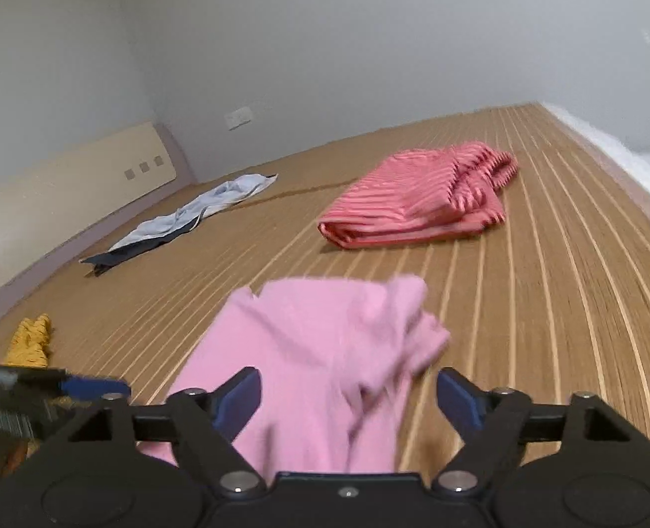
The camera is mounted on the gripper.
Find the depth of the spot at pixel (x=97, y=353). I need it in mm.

~438 millimeters

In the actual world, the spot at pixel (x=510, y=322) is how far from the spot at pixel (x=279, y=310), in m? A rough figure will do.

~0.16 meters

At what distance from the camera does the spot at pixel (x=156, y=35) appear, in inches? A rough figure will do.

~70 inches

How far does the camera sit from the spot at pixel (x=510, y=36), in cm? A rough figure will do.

~117 centimeters

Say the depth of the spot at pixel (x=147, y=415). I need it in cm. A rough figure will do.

~8 centimeters

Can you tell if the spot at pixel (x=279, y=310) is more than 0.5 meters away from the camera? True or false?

false

